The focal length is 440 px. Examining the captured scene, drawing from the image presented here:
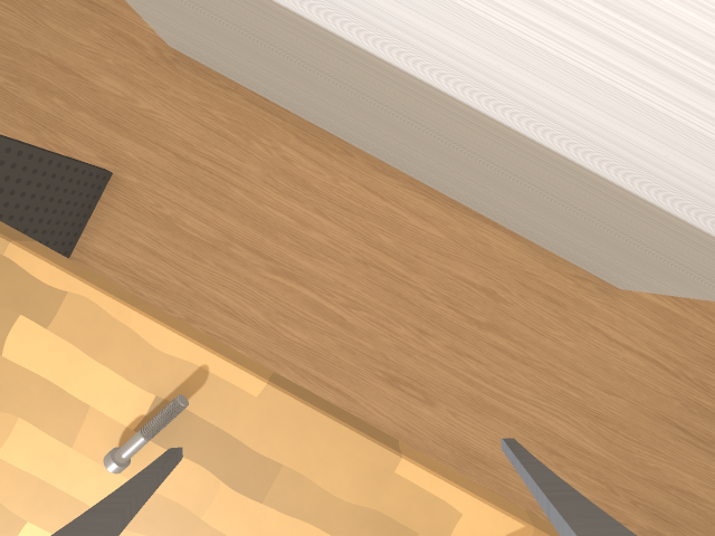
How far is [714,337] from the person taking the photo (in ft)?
3.317

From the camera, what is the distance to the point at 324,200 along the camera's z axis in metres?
1.031

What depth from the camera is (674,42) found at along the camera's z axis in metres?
0.275

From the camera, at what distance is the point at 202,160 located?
103.7cm

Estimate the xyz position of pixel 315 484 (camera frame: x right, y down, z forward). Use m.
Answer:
(-0.034, 0.174, 0.356)

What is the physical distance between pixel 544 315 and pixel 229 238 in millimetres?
756

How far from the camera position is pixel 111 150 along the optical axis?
1043 mm

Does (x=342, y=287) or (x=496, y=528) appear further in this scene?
(x=342, y=287)

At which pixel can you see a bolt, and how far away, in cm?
(143, 436), 34.5 cm

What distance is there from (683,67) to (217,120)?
3.099 ft

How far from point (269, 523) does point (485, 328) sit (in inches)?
30.17

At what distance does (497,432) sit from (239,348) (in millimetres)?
637

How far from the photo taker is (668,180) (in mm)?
438

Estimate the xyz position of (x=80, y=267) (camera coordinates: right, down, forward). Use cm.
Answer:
(-23.9, 0.0, 38.1)

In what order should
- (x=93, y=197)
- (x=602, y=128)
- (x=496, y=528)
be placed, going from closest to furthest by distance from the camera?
1. (x=496, y=528)
2. (x=602, y=128)
3. (x=93, y=197)

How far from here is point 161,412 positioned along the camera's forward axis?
1.132 ft

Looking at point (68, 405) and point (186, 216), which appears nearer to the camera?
point (68, 405)

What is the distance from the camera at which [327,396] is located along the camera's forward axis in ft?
3.420
